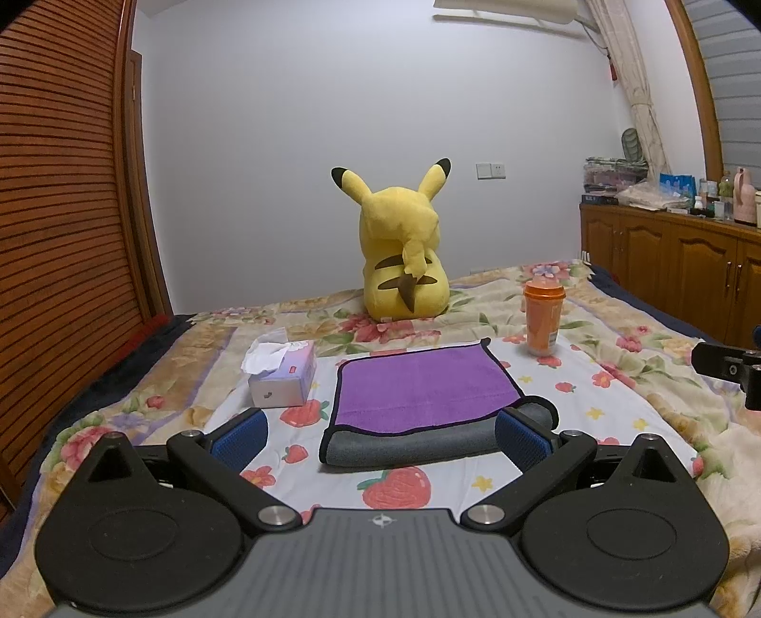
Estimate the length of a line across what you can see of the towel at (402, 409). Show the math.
Physical size ≈ 30.1 cm
Edge pixels: (330, 420), (522, 391)
Size in pixels = sqrt((522 - 330)^2 + (420 - 391)^2) = 194 px
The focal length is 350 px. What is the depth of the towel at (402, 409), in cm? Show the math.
Distance = focal length * physical size / size in pixels = 350 * 30.1 / 194 = 54.3 cm
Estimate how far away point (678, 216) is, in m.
1.08
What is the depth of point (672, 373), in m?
0.51
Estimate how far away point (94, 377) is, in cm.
63.1
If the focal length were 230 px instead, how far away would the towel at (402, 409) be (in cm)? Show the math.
Distance = focal length * physical size / size in pixels = 230 * 30.1 / 194 = 35.7 cm
